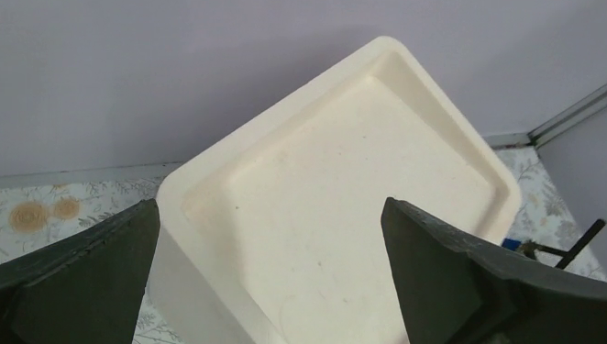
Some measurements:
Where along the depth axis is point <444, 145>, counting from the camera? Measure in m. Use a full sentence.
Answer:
From where the picture was taken, point <444, 145> is about 0.374 metres away.
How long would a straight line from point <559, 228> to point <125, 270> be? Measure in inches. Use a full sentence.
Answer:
The real-world distance between point <559, 228> and point <125, 270> is approximately 31.4 inches.
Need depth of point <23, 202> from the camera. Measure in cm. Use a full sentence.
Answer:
From the viewpoint of this photo, point <23, 202> is 44.5 centimetres away.
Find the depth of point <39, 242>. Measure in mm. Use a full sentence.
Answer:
Point <39, 242> lies at roughly 433 millimetres from the camera.
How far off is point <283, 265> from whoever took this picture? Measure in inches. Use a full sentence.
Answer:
Point <283, 265> sits 10.6 inches from the camera.
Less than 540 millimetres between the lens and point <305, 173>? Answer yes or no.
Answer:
yes
